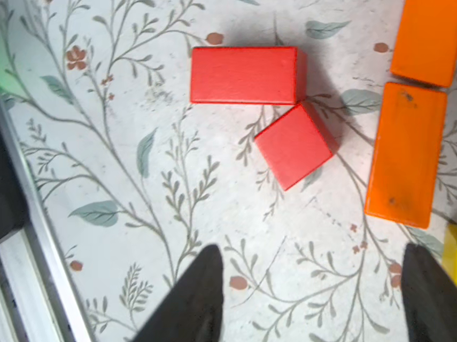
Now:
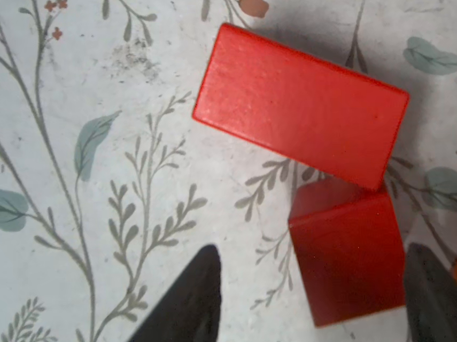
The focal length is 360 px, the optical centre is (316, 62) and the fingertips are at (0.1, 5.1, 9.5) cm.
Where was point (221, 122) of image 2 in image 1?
[204, 98]
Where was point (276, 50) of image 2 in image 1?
[224, 50]
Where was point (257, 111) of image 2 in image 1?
[221, 85]
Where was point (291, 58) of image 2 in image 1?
[232, 51]
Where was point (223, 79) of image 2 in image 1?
[199, 75]
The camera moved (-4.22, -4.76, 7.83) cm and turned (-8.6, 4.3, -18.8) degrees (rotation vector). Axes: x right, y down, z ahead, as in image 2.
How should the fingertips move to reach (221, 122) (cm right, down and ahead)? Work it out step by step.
In image 1: (204, 98)
Lens distortion: small
Corrected for the turn = (204, 98) rotated by (8.6, -4.3, 18.8) degrees = (177, 1)
Parallax in y = 1 − 122 = -121 px
Pixels from centre = 1 − 62 = -61 px
Depth = (focal length × move down − pixels from centre × move ahead) ÷ parallax = (360 × (-4.76) − (-61) × 7.83) ÷ (-121) = (-1713.6 − (-477.63)) ÷ (-121) = -1235.97 ÷ (-121) = 10.2 cm
Right of the camera = (x − centre x) × depth ÷ focal length = (221 − 316) × 10.2 ÷ 360 = -2.7 cm
Down from the camera = (y − centre y) × depth ÷ focal length = (122 − 62) × 10.2 ÷ 360 = 1.7 cm
From the fingertips = (right, down, depth) − fingertips = (-2.7, 1.7, 10.2) − (0.1, 5.1, 9.5) = (-2.8, -3.4, 0.7) cm
Would closing now pinch that exact spot? no
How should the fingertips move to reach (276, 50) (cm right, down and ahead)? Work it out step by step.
In image 1: (224, 50)
Lens distortion: small
Corrected for the turn = (224, 50) rotated by (8.6, -4.3, 18.8) degrees = (211, -40)
Parallax in y = -40 − 50 = -90 px
Pixels from centre = -40 − 62 = -102 px
Depth = (focal length × move down − pixels from centre × move ahead) ÷ parallax = (360 × (-4.76) − (-102) × 7.83) ÷ (-90) = (-1713.6 − (-798.66)) ÷ (-90) = -914.94 ÷ (-90) = 10.2 cm
Right of the camera = (x − centre x) × depth ÷ focal length = (276 − 316) × 10.2 ÷ 360 = -1.1 cm
Down from the camera = (y − centre y) × depth ÷ focal length = (50 − 62) × 10.2 ÷ 360 = -0.3 cm
From the fingertips = (right, down, depth) − fingertips = (-1.1, -0.3, 10.2) − (0.1, 5.1, 9.5) = (-1.2, -5.4, 0.7) cm
Would closing now pinch that exact spot? no
